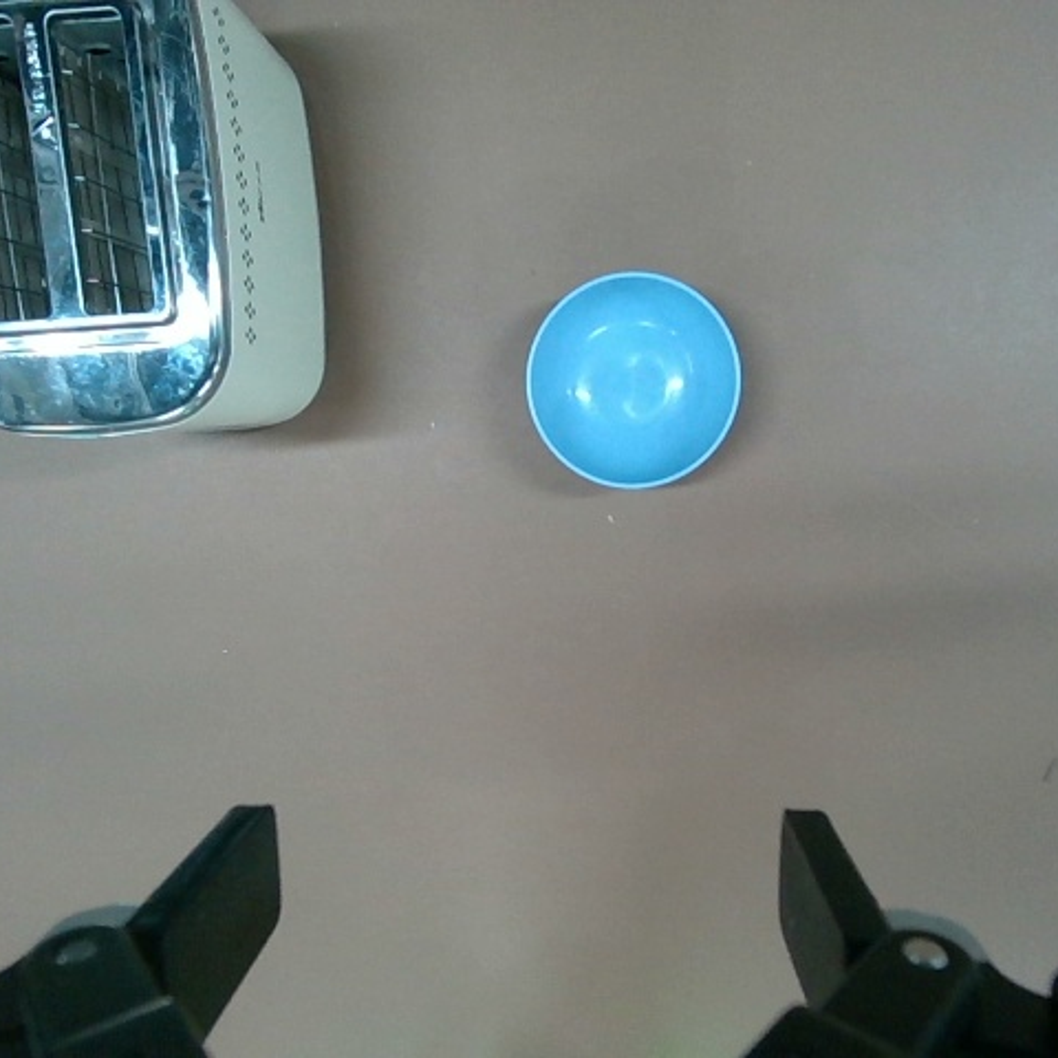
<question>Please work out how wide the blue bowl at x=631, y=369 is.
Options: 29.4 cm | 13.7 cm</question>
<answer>13.7 cm</answer>
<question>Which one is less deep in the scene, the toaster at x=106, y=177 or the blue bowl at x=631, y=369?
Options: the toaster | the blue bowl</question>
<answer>the toaster</answer>
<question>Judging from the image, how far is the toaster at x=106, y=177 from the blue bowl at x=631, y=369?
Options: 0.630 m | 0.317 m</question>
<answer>0.317 m</answer>
